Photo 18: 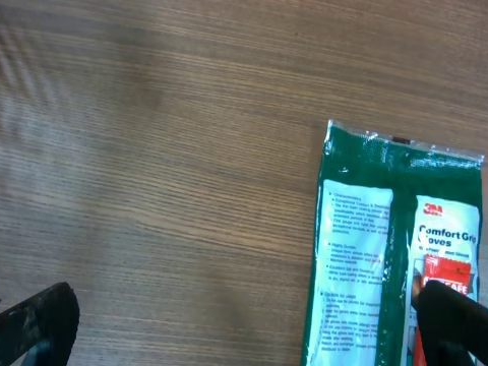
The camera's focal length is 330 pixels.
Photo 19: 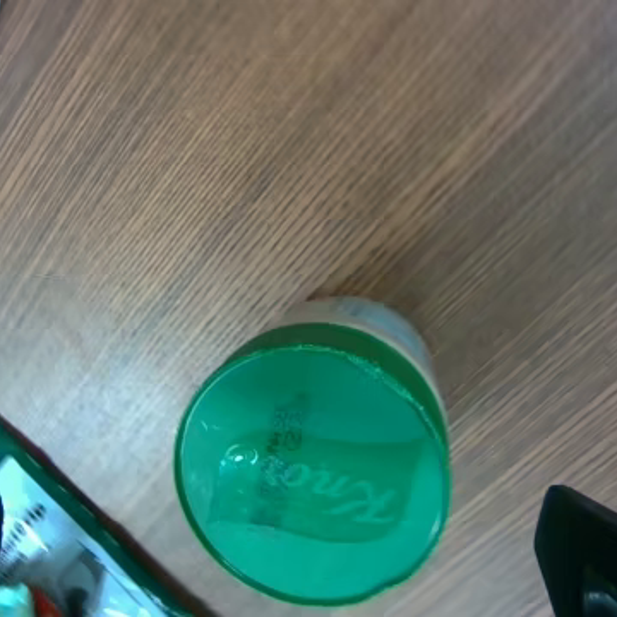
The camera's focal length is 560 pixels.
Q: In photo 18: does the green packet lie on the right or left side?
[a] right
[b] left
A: a
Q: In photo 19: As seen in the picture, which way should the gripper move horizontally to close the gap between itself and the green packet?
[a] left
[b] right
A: a
